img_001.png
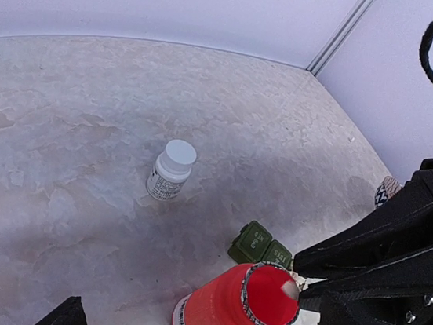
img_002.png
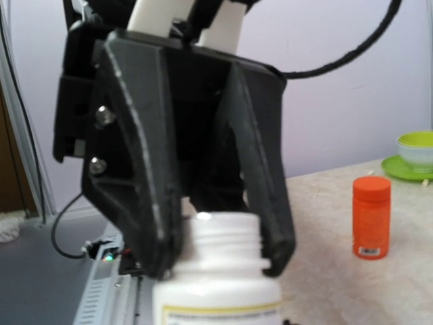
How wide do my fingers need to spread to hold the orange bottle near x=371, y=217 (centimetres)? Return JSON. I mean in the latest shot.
{"value_cm": 5.0}
